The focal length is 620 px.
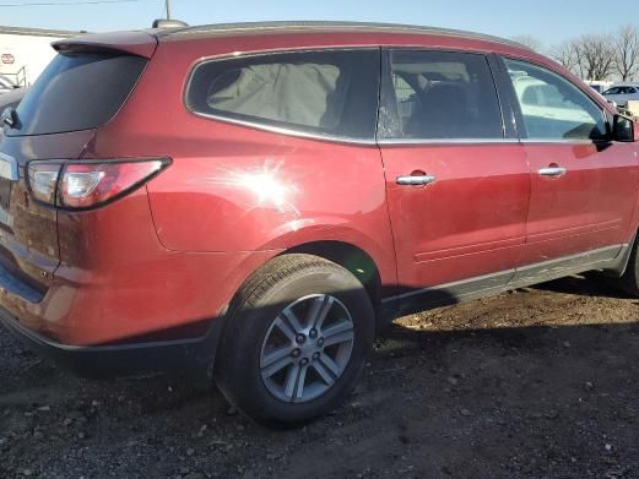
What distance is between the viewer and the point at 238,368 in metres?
2.64

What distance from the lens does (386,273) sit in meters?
3.05

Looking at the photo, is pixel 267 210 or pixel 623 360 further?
pixel 623 360

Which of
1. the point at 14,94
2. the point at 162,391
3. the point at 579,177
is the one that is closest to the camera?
the point at 162,391

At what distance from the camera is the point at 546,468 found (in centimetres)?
258

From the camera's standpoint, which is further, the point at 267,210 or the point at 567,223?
the point at 567,223

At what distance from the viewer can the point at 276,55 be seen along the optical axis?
9.12 feet

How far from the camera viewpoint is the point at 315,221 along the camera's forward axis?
2697 millimetres

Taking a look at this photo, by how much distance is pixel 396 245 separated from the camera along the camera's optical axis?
302 cm

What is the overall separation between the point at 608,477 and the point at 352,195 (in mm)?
1571

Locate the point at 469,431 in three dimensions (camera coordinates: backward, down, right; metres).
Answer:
(-2.86, 0.88, 0.69)

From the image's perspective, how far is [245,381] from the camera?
2.67m

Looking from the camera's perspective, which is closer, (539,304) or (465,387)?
(465,387)

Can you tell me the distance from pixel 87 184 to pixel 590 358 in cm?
288

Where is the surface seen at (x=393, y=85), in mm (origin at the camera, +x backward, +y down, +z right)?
(-3096, -772, 367)

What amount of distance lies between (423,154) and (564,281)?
252cm

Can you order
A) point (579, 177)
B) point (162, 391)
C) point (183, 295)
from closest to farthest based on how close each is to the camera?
1. point (183, 295)
2. point (162, 391)
3. point (579, 177)

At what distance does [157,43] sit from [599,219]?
2.92m

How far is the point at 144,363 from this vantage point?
252cm

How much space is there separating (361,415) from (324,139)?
1331mm

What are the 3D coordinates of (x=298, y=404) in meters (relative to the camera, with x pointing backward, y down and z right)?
(-2.85, 0.75, -0.09)

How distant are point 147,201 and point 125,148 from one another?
0.22 meters

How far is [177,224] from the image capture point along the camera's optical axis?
2.41 metres
